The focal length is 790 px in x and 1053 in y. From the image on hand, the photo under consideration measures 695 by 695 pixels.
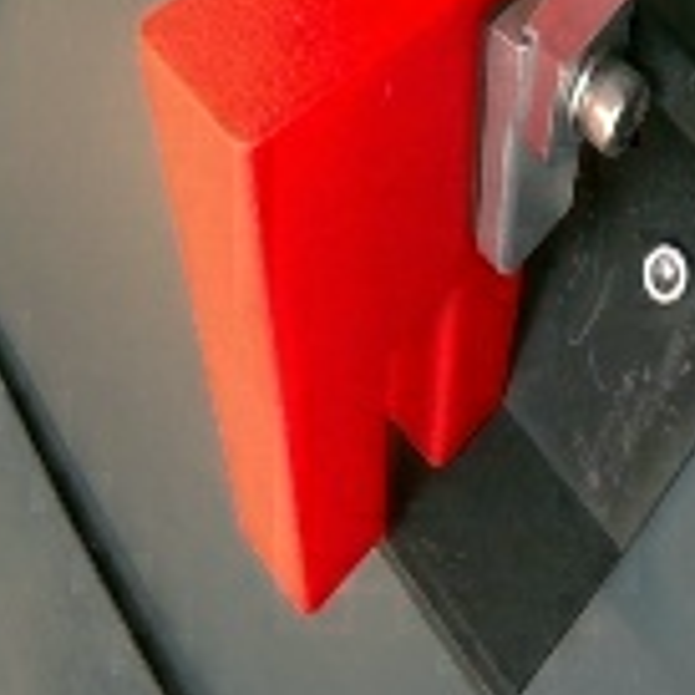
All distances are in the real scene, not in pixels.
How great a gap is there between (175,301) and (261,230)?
17.9cm

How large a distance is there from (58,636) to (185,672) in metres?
0.046

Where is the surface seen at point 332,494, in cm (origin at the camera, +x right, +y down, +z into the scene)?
(-0.3, 2.1, 15.0)

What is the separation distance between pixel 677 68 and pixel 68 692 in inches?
10.04

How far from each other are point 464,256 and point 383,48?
0.045 metres

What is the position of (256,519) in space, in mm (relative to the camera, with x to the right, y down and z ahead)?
(-18, 26, 163)

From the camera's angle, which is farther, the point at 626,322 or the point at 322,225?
the point at 626,322

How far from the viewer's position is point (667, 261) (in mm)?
162

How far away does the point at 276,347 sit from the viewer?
115 millimetres

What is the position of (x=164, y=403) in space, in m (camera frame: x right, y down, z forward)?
(-0.063, 0.014, 0.282)

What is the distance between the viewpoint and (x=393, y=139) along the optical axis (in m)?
0.109

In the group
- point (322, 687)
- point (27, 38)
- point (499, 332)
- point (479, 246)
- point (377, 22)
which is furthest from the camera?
point (27, 38)

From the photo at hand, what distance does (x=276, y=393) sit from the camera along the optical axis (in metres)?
0.122

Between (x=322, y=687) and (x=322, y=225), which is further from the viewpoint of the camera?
(x=322, y=687)

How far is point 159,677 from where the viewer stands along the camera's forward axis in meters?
0.296

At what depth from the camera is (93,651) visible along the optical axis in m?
0.289

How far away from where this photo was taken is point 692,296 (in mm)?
164

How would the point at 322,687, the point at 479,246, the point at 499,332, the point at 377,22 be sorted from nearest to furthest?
the point at 377,22, the point at 479,246, the point at 499,332, the point at 322,687

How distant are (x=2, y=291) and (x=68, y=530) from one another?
0.275 ft

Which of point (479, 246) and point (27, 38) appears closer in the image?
point (479, 246)

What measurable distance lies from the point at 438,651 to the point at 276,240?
0.144m

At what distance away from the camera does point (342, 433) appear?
14.1 centimetres

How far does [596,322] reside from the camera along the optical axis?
17.8 centimetres
